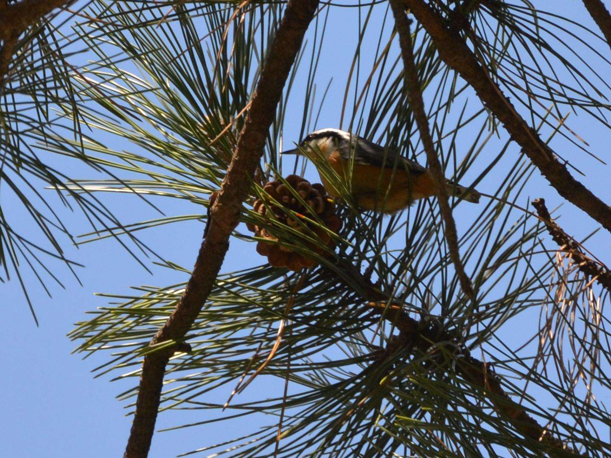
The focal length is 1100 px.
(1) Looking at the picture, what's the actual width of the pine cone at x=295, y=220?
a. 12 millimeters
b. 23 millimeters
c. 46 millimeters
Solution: c
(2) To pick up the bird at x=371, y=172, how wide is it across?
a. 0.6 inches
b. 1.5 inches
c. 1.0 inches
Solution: b
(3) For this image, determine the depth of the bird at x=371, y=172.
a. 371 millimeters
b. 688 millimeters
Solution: b
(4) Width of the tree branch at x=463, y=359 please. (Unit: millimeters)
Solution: 13 millimeters
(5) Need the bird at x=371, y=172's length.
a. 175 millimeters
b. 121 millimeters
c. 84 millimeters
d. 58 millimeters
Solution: b
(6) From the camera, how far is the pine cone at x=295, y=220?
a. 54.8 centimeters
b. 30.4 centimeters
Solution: a
